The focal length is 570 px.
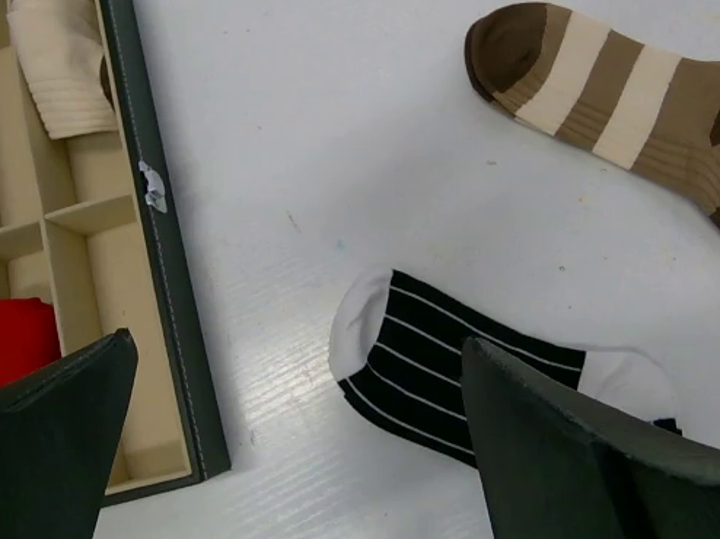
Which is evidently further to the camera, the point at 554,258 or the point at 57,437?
the point at 554,258

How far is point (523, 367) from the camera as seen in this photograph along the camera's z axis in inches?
4.82

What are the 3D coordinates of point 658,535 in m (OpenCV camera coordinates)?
(0.033, 0.030, 0.065)

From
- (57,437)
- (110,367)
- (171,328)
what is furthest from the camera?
(171,328)

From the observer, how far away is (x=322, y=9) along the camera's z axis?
0.39m

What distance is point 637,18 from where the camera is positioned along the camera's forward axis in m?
0.36

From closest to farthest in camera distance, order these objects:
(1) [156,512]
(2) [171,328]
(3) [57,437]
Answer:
(3) [57,437], (2) [171,328], (1) [156,512]

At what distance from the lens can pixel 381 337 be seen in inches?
12.85

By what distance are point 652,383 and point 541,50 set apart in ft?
0.68

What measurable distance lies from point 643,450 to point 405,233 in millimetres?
275

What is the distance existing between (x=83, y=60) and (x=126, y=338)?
276 mm

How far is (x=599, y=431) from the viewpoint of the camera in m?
0.09

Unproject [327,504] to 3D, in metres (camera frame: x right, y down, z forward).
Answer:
(-0.019, 0.135, 0.322)

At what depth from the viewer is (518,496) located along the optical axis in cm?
10.9

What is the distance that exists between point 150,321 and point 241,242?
0.07m

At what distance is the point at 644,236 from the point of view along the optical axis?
0.34 m

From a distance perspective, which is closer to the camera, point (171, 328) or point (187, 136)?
point (171, 328)

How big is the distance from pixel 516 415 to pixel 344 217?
25.5 centimetres

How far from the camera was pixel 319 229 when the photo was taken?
0.35m

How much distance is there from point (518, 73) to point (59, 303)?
0.994 ft

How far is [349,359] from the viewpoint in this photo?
31.6cm

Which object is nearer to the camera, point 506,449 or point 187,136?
point 506,449

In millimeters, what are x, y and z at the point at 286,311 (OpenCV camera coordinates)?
(-45, 25, 347)
